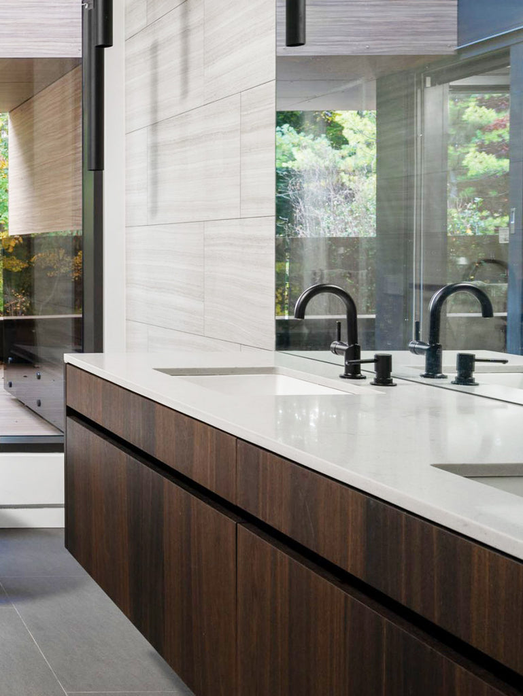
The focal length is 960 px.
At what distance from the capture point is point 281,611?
145 centimetres

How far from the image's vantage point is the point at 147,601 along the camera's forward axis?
2125 mm

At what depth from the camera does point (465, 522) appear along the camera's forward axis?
3.27ft

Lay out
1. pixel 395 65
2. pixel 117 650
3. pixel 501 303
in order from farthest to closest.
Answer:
pixel 117 650 > pixel 395 65 > pixel 501 303

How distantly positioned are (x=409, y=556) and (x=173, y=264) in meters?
2.72

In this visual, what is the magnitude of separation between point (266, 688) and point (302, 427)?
0.41 metres

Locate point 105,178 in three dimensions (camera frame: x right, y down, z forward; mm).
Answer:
(-691, -753, 4250)

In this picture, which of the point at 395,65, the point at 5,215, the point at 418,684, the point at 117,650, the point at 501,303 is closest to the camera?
the point at 418,684

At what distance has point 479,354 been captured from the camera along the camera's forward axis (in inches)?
74.2

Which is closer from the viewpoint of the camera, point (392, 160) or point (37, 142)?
point (392, 160)

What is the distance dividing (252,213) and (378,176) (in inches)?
33.0

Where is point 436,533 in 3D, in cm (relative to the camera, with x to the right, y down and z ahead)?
(19, 20, 104)

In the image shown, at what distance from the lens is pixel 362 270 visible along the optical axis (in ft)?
7.92

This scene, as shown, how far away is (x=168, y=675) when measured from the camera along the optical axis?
265 centimetres

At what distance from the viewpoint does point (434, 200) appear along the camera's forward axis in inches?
79.6

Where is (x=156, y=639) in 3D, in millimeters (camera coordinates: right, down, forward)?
(-225, 629, 2062)

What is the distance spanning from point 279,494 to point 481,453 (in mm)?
307

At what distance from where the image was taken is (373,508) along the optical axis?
3.86 ft

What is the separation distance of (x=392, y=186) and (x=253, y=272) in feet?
3.05

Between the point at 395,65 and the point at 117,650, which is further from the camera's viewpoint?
the point at 117,650

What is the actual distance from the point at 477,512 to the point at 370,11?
1630 mm

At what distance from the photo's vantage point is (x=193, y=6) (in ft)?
11.4
